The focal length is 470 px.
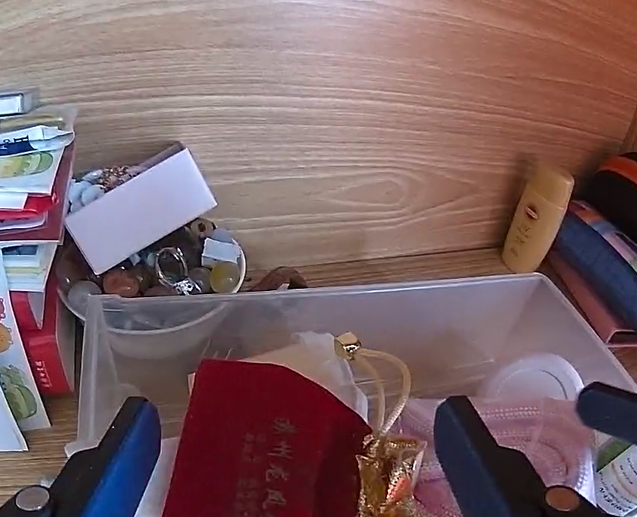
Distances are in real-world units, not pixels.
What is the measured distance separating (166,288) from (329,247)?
0.16 meters

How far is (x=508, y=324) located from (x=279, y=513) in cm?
21.7

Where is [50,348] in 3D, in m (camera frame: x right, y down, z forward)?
(-0.128, 0.042, 0.198)

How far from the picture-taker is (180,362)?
0.741 ft

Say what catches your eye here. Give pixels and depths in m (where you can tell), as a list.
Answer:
- yellow bottle (537, 220): 0.372 m
- clear plastic bin (452, 309)
- red velvet pouch (260, 485): 0.120 m

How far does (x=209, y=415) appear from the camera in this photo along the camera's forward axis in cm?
13.3

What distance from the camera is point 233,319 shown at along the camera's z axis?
0.720 ft

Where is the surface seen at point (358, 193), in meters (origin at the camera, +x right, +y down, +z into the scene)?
(0.030, -0.048, 0.347)

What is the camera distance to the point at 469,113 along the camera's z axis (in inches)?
13.48

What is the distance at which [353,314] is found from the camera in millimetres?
236

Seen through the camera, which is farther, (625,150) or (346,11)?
(625,150)

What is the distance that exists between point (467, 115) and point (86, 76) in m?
0.27

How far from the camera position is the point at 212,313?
0.704 feet

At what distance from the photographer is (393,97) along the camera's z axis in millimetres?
313

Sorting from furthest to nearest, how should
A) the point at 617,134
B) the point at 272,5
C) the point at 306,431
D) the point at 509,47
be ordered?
the point at 617,134, the point at 509,47, the point at 272,5, the point at 306,431

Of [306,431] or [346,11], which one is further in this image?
[346,11]

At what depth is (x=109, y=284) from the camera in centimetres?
21.8

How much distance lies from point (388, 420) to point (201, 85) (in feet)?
0.70
